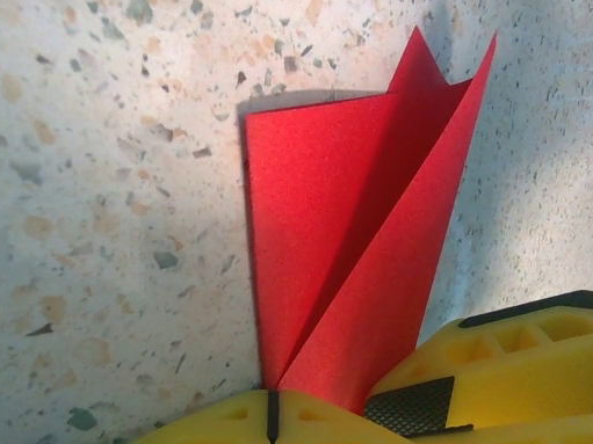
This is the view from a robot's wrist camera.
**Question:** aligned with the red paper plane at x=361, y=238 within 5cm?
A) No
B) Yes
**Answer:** B

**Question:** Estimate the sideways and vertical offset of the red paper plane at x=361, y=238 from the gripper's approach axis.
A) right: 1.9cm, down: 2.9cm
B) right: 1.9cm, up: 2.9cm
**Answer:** B

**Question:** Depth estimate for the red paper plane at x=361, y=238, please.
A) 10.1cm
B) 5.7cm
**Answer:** A

